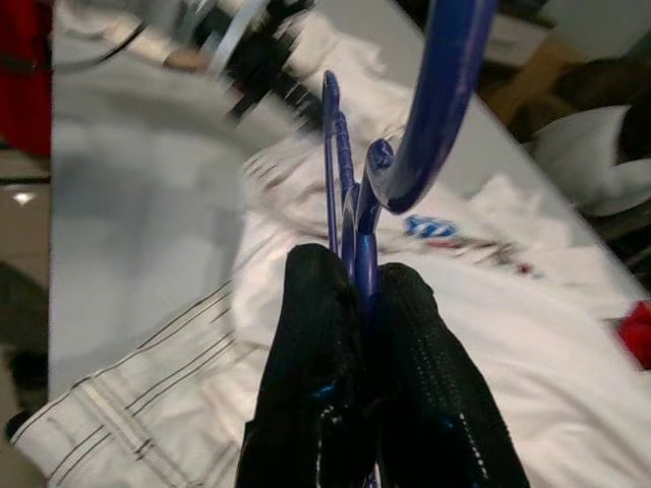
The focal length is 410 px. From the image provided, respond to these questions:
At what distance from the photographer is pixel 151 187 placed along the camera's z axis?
37.7 centimetres

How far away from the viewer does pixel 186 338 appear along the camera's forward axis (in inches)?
11.49

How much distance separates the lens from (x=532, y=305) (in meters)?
0.295

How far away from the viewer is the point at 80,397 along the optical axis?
0.231m

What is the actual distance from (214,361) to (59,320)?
10.9 cm

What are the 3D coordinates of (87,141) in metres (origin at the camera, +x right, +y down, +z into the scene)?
(-0.221, -0.094, 0.386)

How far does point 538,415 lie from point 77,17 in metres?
0.620

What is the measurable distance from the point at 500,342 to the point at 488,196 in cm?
33.1

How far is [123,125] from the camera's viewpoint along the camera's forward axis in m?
0.416

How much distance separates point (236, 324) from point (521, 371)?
193 millimetres

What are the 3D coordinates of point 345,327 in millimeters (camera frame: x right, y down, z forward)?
(3, 14, 67)

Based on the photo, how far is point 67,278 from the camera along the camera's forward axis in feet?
0.990

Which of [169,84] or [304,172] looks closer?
[304,172]

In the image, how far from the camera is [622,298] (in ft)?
1.678

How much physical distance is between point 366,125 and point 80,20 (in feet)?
1.216

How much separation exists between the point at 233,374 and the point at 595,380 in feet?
0.779

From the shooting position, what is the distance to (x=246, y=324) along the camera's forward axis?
299mm

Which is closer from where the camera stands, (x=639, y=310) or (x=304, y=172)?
(x=304, y=172)

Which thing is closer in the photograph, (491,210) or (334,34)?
(491,210)

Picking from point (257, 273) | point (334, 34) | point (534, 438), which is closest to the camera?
point (534, 438)

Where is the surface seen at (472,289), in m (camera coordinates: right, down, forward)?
(0.107, 0.035, 0.298)

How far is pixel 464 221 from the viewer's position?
38.2cm

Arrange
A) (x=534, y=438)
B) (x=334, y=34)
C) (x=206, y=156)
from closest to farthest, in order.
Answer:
(x=534, y=438) → (x=206, y=156) → (x=334, y=34)
